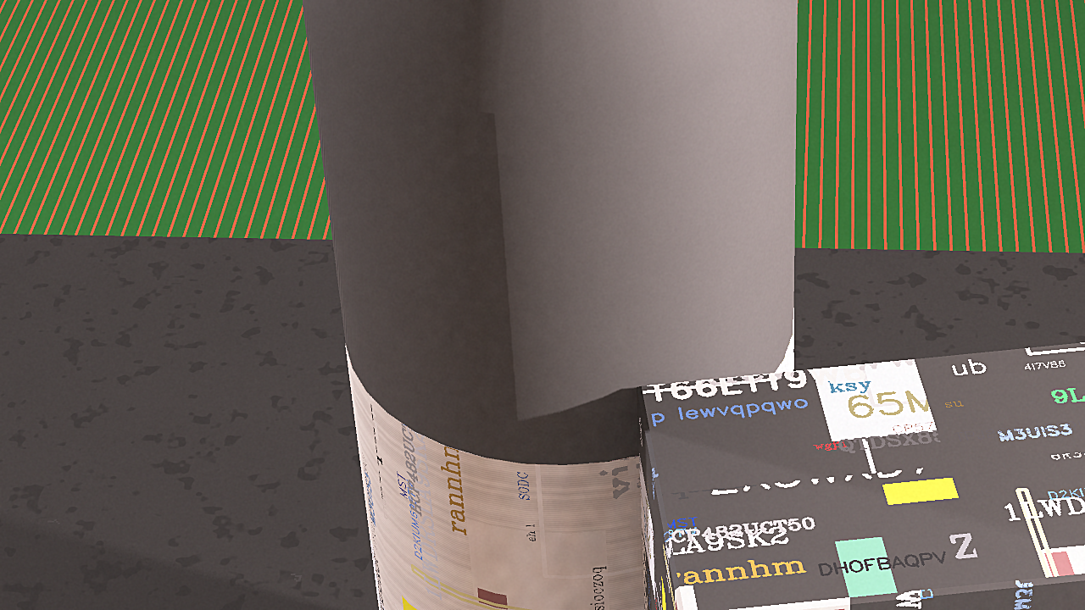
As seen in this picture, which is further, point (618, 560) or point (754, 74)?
point (618, 560)

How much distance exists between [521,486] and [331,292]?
0.30 m

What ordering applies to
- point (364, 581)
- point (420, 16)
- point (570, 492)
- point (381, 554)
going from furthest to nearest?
point (364, 581) > point (381, 554) > point (570, 492) > point (420, 16)

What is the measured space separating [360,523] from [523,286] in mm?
254

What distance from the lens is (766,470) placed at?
44.2 centimetres

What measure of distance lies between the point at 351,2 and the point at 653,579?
0.12m

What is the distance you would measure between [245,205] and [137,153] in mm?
130

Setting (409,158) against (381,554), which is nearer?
(409,158)

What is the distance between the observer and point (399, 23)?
0.43m

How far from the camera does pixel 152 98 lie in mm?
2291

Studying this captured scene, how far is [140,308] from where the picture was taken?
2.519 ft

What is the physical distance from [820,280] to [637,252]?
32.4 cm

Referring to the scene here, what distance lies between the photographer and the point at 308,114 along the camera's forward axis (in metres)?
2.26

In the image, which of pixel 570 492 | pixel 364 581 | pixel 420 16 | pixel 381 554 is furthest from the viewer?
pixel 364 581

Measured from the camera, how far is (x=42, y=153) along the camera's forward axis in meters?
2.23

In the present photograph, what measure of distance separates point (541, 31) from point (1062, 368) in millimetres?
114

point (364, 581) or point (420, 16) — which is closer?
point (420, 16)

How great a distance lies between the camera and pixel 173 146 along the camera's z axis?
223.0 centimetres

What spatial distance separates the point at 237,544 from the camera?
2.251ft

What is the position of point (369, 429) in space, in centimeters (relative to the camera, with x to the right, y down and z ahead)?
(-3.3, 2.4, 49.9)

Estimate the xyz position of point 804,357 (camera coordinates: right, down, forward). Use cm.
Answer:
(7.4, 1.5, 73.4)

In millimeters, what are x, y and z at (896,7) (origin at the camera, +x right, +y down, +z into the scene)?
(321, -270, 2346)

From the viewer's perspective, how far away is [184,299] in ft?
2.53
